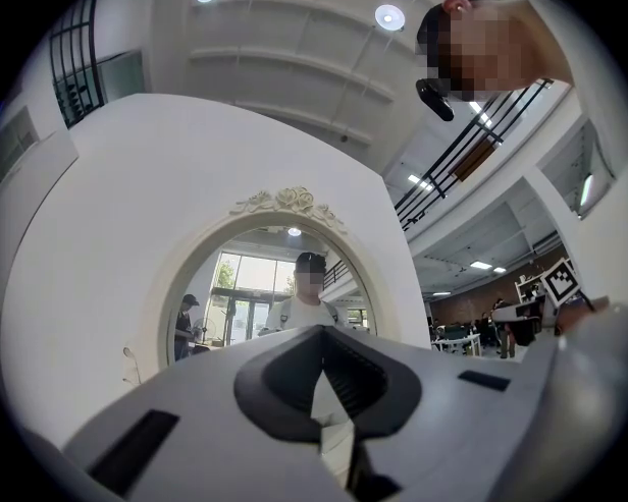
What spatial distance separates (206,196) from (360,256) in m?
0.446

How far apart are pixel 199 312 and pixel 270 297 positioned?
15.5 centimetres

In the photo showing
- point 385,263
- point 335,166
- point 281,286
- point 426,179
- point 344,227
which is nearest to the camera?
point 281,286

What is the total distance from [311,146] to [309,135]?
142 mm

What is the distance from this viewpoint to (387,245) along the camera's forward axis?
1.689 feet

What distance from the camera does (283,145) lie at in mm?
615

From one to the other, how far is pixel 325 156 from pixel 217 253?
2.140 feet

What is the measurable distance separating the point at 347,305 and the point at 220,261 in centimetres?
32.0

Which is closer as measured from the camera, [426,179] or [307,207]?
[307,207]

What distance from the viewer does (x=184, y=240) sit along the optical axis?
0.272 meters

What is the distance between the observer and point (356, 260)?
39.6cm

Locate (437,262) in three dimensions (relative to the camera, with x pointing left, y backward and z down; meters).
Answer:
(-3.012, -3.122, 0.268)

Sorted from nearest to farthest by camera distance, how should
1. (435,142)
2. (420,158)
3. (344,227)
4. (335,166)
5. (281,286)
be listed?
(281,286) < (344,227) < (335,166) < (435,142) < (420,158)

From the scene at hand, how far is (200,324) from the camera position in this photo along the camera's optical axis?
254 mm

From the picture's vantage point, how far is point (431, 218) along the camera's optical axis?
207.8 cm

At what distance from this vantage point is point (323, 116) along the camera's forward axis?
341.4cm

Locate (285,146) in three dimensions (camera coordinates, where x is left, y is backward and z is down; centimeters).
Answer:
(12.9, -61.3, -47.3)

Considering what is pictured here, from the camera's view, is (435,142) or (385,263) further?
(435,142)

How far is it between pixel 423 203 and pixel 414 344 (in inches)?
125.63

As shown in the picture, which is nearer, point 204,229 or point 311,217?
point 204,229

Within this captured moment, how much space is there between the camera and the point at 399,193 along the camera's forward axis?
4.859 meters

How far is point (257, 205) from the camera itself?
1.163ft

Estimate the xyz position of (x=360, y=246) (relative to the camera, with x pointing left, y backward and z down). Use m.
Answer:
(-0.126, -0.408, -0.011)
